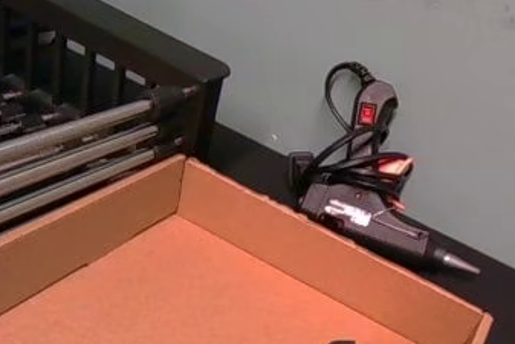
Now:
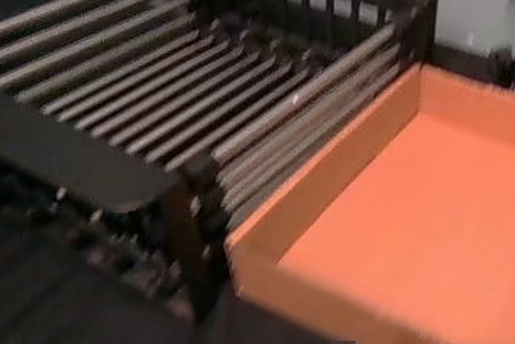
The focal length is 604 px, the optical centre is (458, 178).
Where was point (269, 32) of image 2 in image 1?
[7, 81]
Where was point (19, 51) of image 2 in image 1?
out of view
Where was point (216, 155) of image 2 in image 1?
out of view
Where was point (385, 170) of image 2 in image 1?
[99, 281]
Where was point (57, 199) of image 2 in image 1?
out of view
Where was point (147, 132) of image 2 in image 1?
out of view
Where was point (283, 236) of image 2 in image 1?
out of view
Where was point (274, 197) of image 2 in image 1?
out of view
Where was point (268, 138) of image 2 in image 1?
out of view
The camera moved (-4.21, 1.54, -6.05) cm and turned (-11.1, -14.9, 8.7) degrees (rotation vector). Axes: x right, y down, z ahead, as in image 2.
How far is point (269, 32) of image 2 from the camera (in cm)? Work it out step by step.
In image 1: (7, 81)
Lens distortion: too large to triangulate
Depth: about 49.5 cm
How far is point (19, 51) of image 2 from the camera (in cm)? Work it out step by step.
In image 1: out of view, so can't triangulate
Depth: about 36.9 cm
